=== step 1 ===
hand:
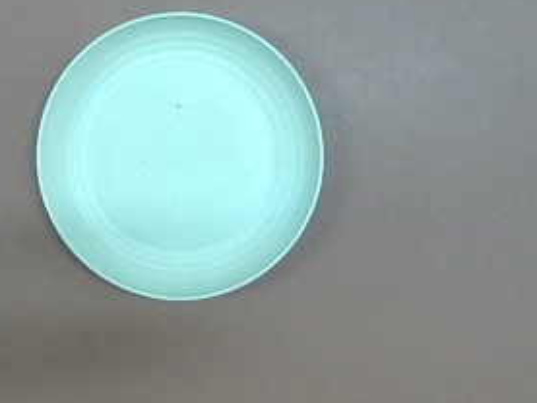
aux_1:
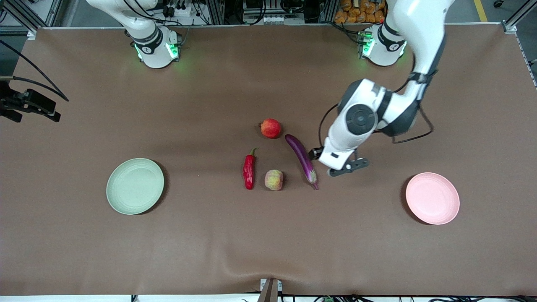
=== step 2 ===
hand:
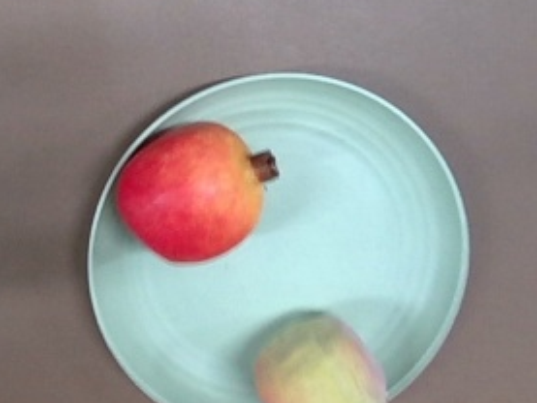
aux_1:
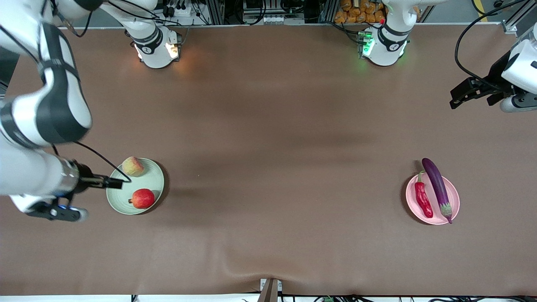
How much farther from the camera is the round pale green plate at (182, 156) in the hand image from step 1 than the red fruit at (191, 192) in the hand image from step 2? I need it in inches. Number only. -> 8.3
